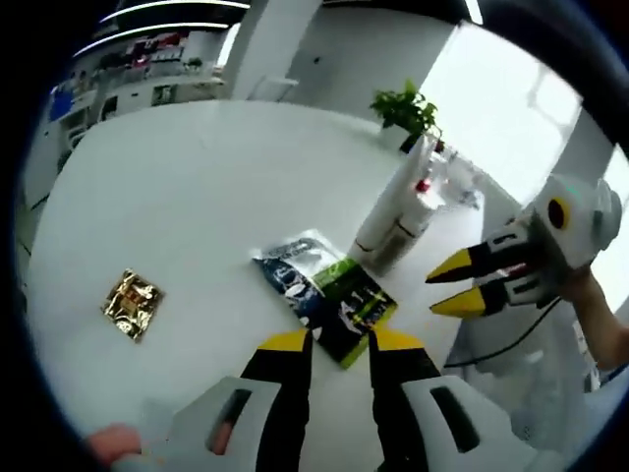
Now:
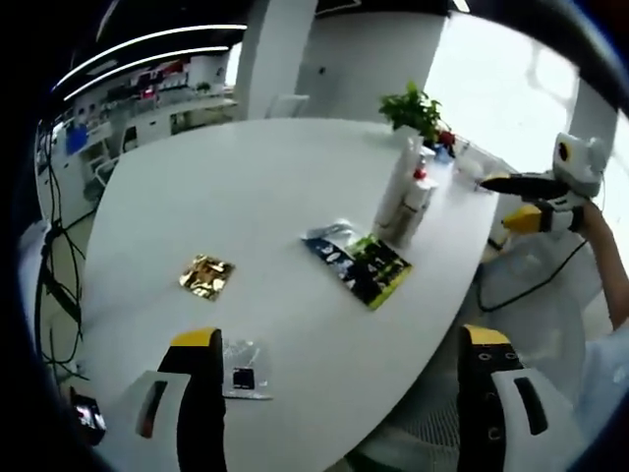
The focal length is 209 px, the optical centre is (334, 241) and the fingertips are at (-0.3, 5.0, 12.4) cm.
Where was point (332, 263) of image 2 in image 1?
[292, 297]
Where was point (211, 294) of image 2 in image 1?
[136, 331]
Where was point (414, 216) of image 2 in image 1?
[409, 241]
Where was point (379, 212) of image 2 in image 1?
[364, 231]
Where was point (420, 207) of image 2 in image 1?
[418, 231]
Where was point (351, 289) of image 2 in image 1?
[317, 339]
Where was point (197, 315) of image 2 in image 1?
[115, 359]
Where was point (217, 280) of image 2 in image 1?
[143, 312]
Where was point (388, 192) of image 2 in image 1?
[380, 207]
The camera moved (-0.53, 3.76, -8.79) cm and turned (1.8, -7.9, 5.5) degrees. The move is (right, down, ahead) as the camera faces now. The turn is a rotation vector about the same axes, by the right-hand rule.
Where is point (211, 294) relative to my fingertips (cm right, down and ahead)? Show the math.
Match in image 1: (136, 331)
Lens distortion: too large to triangulate
Depth ≈ 22.1 cm
Right of the camera ≈ -15.4 cm
Down from the camera ≈ 6.6 cm
From the fingertips = (right, down, depth) - fingertips = (-15.4, 6.6, 22.1) - (-0.3, 5.0, 12.4) = (-15.1, 1.6, 9.7) cm
Between the fingers? no
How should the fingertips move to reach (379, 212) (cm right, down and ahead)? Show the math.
Match in image 1: (364, 231)
Lens distortion: small
With the camera's turn undone = (364, 231) rotated by (-1.8, 7.9, -5.5) degrees = (393, 233)
Parallax in y = 233 - 212 = 21 px
Pixels from centre = 233 - 241 = -8 px
Depth = (focal length * move down - pixels from centre * move ahead) / parallax = (209 * 3.76 - (-8) * (-8.79)) / 21 = (785.84 - 70.32) / 21 = 715.52 / 21 = 34.1 cm
Right of the camera ≈ 7.5 cm
Down from the camera ≈ -4.8 cm
From the fingertips = (right, down, depth) - fingertips = (7.5, -4.8, 34.1) - (-0.3, 5.0, 12.4) = (7.8, -9.8, 21.7) cm
Between the fingers? no
